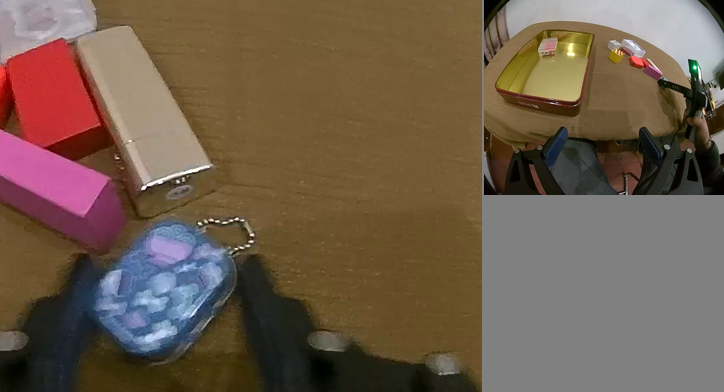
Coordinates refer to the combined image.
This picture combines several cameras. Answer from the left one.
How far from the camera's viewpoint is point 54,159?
11.7 centimetres

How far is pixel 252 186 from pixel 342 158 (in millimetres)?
41

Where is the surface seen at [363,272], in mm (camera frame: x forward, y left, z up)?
(144, -46, -28)

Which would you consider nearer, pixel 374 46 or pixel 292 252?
pixel 292 252

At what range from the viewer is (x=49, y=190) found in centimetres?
11.3

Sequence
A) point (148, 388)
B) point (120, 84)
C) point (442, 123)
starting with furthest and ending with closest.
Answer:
1. point (442, 123)
2. point (120, 84)
3. point (148, 388)

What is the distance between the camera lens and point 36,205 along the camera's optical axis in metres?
0.120

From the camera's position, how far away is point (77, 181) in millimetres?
115

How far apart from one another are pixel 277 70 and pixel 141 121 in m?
0.076

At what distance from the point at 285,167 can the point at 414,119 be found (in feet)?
0.239

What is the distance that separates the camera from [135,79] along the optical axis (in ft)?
0.474

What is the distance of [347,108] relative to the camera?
176 millimetres

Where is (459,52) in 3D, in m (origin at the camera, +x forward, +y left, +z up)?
(0.208, -0.135, 0.080)

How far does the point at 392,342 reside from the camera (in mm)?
133

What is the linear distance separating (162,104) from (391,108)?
0.351 feet

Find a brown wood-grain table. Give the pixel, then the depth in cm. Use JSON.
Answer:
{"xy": [404, 96], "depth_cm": 18.5}

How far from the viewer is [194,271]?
106 mm

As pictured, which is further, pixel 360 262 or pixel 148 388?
pixel 360 262
